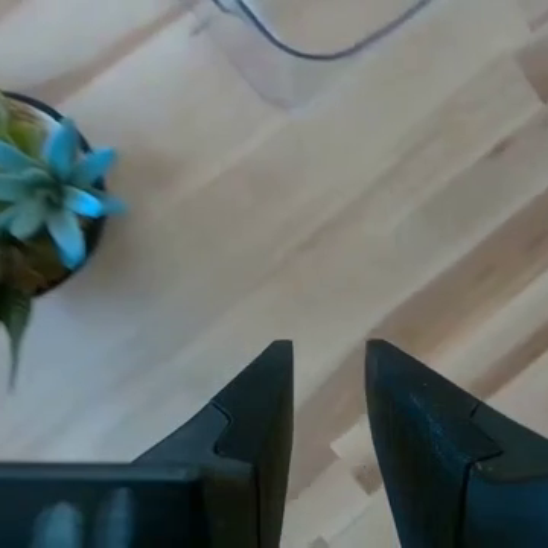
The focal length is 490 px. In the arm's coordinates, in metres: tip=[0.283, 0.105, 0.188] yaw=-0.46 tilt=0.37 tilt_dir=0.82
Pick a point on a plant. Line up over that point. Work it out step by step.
Plant: pixel (50, 192)
Going straight down, the gripper lands at: (272, 311)
Offset right in the picture ≈ -0.100 m
Offset up in the picture ≈ 0.056 m
Picture right, in the arm's axes = (cos(yaw), sin(yaw)) = (cos(-0.46), sin(-0.46)) = (0.896, -0.444)
Picture up, in the arm's axes = (-sin(yaw), cos(yaw)) = (0.444, 0.896)
Move = offset right × picture right + offset up × picture up = -0.100 × (0.896, -0.444) + 0.056 × (0.444, 0.896) = (-0.065, 0.095) m
Goal = tip + move = (0.283, 0.105) + (-0.065, 0.095) = (0.218, 0.200) m
Length of the move = √((-0.065)² + 0.095²) = 0.115 m
Lined up to begin with (within 0.02 m)? 0.115 ≥ 0.02, so no
